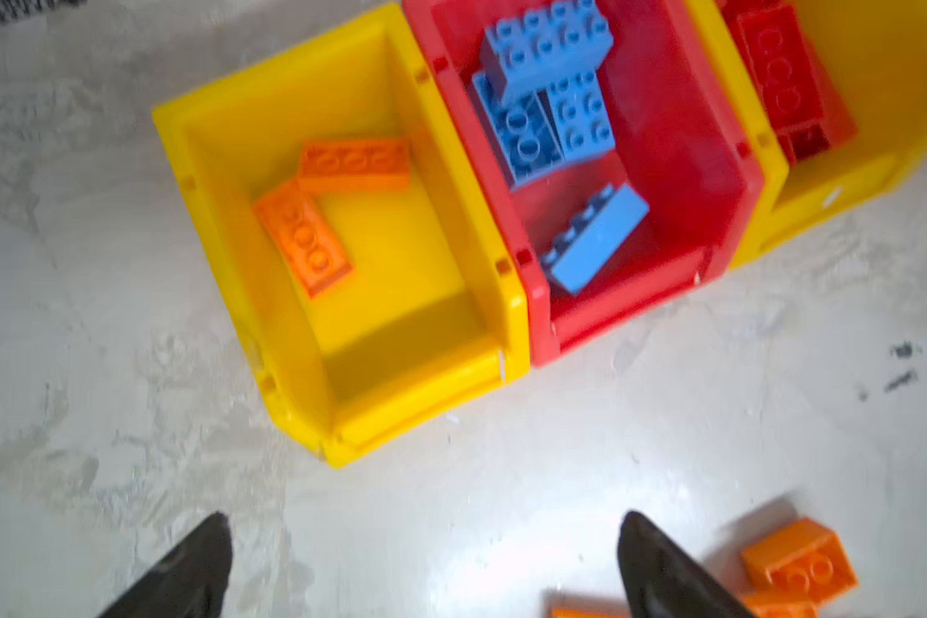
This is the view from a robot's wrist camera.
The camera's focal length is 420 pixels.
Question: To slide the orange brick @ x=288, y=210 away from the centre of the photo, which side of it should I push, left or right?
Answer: right

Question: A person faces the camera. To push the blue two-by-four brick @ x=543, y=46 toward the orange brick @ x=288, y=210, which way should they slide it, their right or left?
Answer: right

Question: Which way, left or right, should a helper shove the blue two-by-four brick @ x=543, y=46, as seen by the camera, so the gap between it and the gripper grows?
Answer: right

